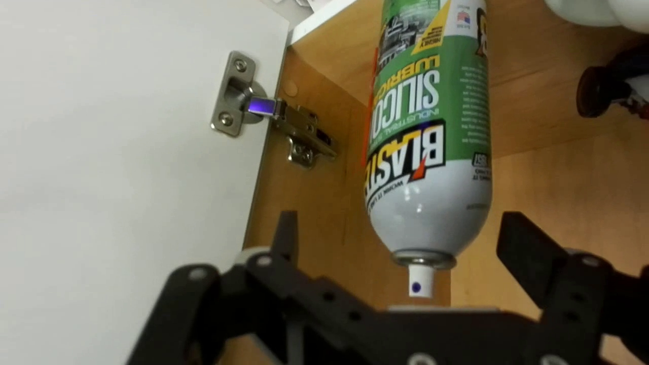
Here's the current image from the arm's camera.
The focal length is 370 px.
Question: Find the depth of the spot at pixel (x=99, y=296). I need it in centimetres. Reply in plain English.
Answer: About 18.3 centimeters from the camera.

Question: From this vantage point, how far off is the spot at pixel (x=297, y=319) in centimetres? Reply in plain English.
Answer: 9.3 centimeters or so.

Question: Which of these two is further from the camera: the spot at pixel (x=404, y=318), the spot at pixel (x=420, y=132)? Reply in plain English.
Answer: Looks like the spot at pixel (x=420, y=132).

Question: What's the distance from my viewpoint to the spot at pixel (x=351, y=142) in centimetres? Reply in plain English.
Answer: Somewhere near 34.8 centimeters.

